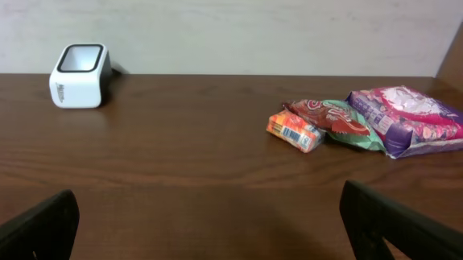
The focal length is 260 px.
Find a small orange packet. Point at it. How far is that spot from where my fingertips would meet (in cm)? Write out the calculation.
Where the fingertips would meet: pixel (202, 209), depth ≈ 9.5 cm
Small orange packet: pixel (288, 126), depth ≈ 38.7 cm
Ahead = object depth − fingertip depth = 38.7 − 9.5 = 29.2 cm
Right of the fingertips ≈ 12.7 cm
Down from the fingertips ≈ -1.6 cm
Straight-line distance = √(ahead² + right² + down²) = √(29.2² + 12.7² + (-1.6)²) = 31.9 cm
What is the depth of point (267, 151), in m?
0.383
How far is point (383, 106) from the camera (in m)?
0.386
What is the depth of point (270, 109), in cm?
49.0
